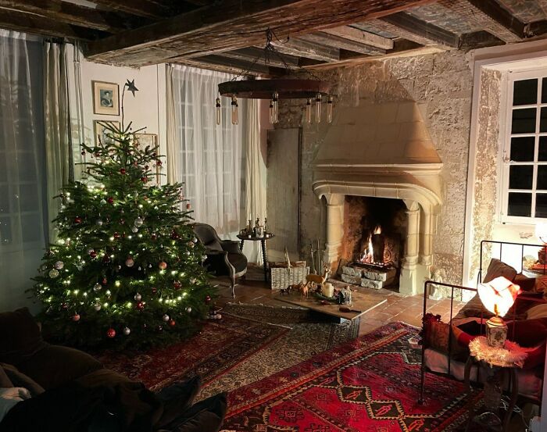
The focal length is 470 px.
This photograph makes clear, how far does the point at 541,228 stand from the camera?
4840 mm

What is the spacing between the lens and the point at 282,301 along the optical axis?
5332 millimetres

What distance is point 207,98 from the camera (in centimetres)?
657

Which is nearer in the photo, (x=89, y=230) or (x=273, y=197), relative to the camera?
(x=89, y=230)

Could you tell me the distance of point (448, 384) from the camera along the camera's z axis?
12.0 ft

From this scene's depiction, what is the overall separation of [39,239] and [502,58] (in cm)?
525

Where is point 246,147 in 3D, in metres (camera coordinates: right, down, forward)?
(-0.40, -1.03, 7.08)

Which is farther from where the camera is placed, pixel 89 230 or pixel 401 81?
pixel 401 81

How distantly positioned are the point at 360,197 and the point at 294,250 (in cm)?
129

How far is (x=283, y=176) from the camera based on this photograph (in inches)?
286

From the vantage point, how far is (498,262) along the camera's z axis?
4609 mm

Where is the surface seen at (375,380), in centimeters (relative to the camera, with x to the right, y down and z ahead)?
(80, 129, 372)

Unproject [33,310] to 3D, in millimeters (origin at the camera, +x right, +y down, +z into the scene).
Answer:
(-2524, 993, 4973)

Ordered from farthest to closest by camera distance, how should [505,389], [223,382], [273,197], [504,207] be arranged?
[273,197]
[504,207]
[223,382]
[505,389]

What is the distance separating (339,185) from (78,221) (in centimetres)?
343

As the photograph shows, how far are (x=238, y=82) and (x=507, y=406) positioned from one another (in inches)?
109

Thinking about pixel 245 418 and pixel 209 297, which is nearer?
pixel 245 418

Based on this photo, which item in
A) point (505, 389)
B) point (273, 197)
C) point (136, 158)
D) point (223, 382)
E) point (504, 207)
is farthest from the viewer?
point (273, 197)

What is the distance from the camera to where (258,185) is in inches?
283

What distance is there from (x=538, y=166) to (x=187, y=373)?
4353 millimetres

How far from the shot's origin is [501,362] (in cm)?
264

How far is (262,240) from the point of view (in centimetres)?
650

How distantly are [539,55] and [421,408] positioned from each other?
3.71 meters
